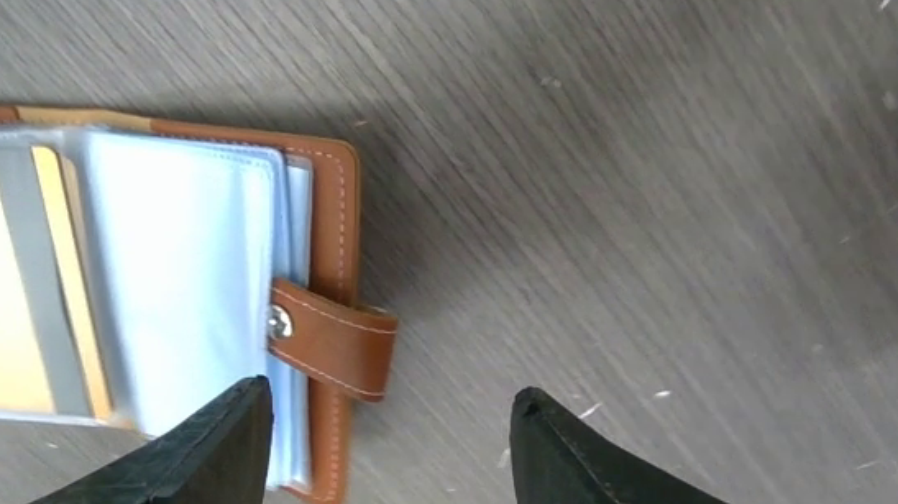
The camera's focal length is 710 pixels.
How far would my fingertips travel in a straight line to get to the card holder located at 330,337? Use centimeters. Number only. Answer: 2.9
